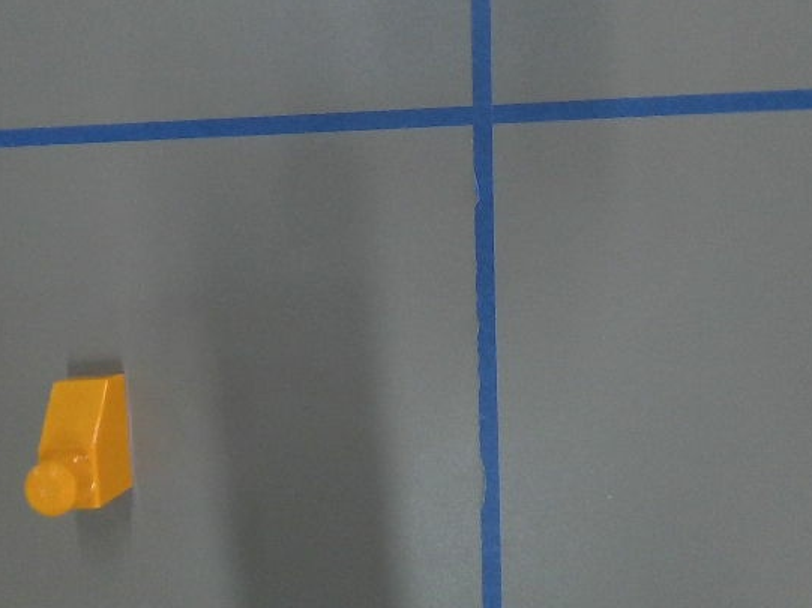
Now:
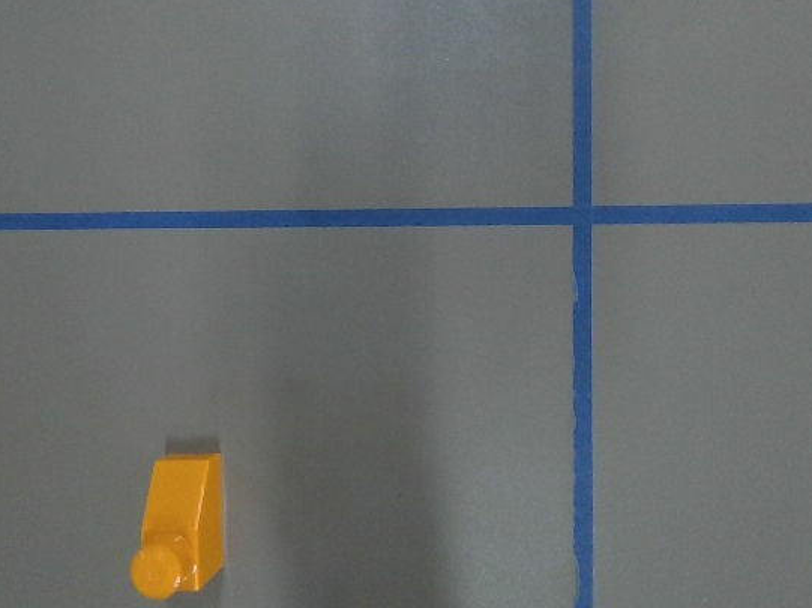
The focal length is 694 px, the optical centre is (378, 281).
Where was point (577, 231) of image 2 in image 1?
[477, 132]
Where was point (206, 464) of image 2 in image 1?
[105, 382]
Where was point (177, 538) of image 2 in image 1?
[77, 457]
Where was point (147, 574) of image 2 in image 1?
[40, 490]
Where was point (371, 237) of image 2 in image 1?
[268, 146]
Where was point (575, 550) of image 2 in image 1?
[481, 453]
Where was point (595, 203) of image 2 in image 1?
[495, 101]
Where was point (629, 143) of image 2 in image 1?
[529, 37]
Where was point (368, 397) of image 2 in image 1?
[271, 310]
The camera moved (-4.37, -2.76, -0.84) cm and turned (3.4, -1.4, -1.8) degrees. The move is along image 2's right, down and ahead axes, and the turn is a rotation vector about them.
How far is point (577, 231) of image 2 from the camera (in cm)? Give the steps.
Match in image 1: (477, 132)
Lens distortion: small
Without the rotation = (477, 132) rotated by (-3.4, 1.4, 1.8) degrees = (497, 178)
Shift in x = 497 − 577 = -80 px
Pixels from centre = 497 − 378 = 119 px
Depth = (focal length × move right − pixels from centre × move ahead) ÷ shift = (694 × (-4.37) − 119 × (-0.84)) ÷ (-80) = (-3032.78 − (-99.96)) ÷ (-80) = -2932.82 ÷ (-80) = 36.7 cm
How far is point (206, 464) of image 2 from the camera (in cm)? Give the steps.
Match in image 1: (105, 382)
Lens distortion: small
Without the rotation = (105, 382) rotated by (-3.4, 1.4, 1.8) degrees = (118, 415)
Shift in x = 118 − 206 = -88 px
Pixels from centre = 118 − 378 = -260 px
Depth = (focal length × move right − pixels from centre × move ahead) ÷ shift = (694 × (-4.37) − (-260) × (-0.84)) ÷ (-88) = (-3032.78 − 218.4) ÷ (-88) = -3251.18 ÷ (-88) = 36.9 cm
